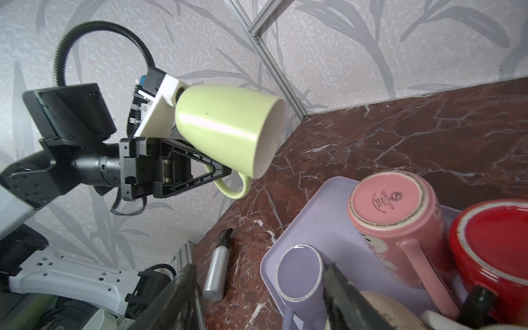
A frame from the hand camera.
Relative to the pink patterned mug located at (x=395, y=211), the silver bottle is on the left in the image.
Side of the green mug located at (x=230, y=120) the gripper is on (as seen in the image): right
In the photo, the pink patterned mug located at (x=395, y=211) appears, relative to the blue-handled mug located at (x=301, y=264), more to the right.
